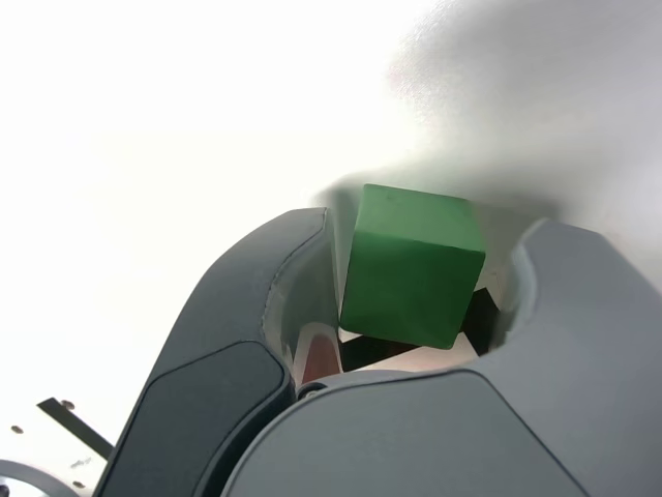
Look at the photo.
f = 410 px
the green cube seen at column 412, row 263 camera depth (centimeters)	11.7
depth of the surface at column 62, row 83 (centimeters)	15.4
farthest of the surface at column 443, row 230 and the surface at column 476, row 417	surface at column 443, row 230
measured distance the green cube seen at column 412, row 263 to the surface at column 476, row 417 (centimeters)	6.5
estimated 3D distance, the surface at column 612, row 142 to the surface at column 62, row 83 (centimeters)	20.2
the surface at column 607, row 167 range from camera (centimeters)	13.9
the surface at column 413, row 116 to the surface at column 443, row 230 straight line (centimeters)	4.5
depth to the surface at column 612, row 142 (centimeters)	13.5
